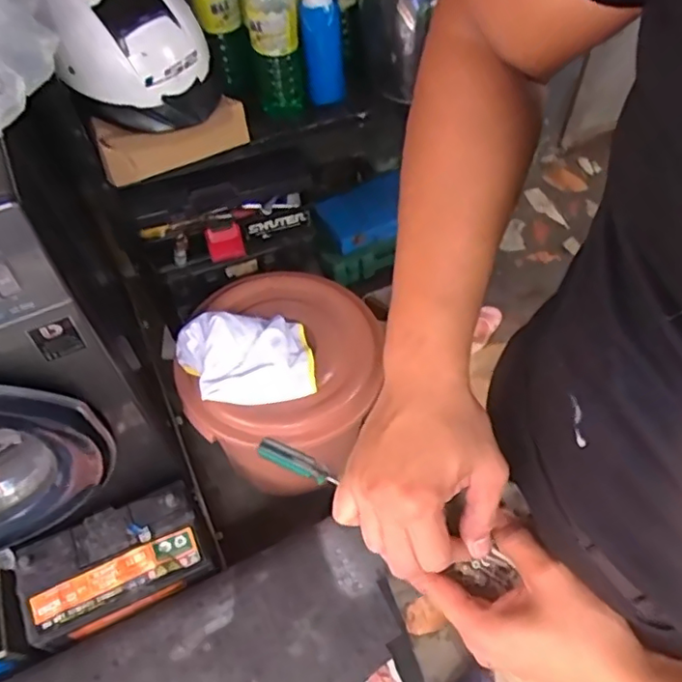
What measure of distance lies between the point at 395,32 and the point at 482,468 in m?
0.880

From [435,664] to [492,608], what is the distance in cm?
90.7

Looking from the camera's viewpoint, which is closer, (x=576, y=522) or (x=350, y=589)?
(x=576, y=522)

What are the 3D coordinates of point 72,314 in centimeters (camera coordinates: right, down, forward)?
(-31.6, -3.0, 73.0)

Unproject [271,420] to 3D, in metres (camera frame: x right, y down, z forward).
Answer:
(-0.115, 0.136, 1.009)

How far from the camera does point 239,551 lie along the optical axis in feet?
4.247

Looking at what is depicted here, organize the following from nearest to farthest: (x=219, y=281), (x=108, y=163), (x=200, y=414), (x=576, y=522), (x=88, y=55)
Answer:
(x=576, y=522)
(x=88, y=55)
(x=108, y=163)
(x=200, y=414)
(x=219, y=281)

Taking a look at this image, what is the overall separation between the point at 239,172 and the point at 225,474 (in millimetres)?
644

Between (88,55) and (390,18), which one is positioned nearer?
(88,55)

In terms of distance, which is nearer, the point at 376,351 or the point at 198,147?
the point at 198,147

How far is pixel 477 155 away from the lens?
37.3 cm

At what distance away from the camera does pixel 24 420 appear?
0.781 meters

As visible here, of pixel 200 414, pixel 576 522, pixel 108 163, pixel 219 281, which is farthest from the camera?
pixel 219 281

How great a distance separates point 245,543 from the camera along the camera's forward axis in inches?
51.17

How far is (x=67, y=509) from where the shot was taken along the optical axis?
1030mm

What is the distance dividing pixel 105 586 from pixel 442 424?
2.857 feet

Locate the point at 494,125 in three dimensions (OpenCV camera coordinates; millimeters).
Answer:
(95, -133, 367)

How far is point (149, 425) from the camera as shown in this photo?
1097mm

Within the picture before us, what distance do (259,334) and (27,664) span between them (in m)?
0.682

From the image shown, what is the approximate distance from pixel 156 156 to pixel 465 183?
68.6 cm

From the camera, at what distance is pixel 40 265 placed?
0.914 meters

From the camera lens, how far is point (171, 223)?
1.134 metres

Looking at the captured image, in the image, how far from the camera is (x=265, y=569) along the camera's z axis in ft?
3.336
